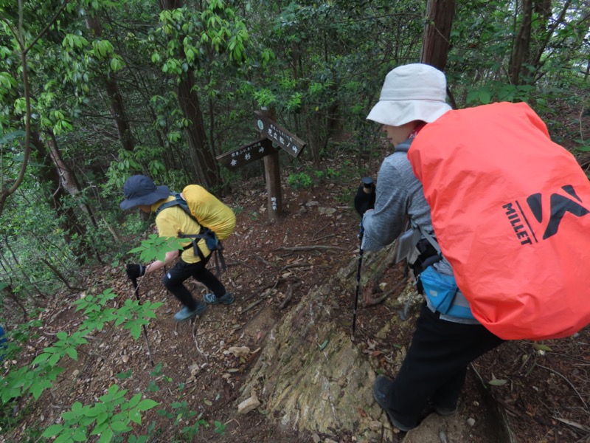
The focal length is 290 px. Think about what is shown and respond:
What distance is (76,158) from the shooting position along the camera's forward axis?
7.37m

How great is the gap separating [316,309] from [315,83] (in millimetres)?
3163

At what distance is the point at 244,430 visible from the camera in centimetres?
260

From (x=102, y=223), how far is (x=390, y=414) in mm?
7275

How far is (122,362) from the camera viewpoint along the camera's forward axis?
401 cm

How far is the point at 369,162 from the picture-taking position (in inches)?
250

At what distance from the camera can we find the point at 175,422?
277 cm

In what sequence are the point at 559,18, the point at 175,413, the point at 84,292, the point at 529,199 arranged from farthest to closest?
the point at 84,292
the point at 559,18
the point at 175,413
the point at 529,199

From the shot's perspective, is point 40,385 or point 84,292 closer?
point 40,385

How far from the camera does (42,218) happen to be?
628cm

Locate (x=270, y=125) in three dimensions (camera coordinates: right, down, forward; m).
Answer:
(-0.37, -1.44, 4.39)

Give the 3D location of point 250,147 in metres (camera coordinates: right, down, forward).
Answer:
(-0.69, -1.14, 4.49)

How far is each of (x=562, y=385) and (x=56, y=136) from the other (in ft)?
29.7

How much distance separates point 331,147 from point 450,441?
7047mm

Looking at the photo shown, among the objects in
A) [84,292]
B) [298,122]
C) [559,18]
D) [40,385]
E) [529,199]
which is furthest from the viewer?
[298,122]

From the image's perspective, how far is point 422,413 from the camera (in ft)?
7.32

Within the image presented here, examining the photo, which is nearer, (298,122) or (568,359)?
(568,359)

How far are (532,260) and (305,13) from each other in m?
4.07

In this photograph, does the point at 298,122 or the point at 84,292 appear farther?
the point at 298,122

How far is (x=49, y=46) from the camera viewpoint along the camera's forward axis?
14.2 feet

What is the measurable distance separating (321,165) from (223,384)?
206 inches

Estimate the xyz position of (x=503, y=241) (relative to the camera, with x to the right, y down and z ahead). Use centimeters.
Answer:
(78, 8, 109)

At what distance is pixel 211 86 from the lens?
5.07m
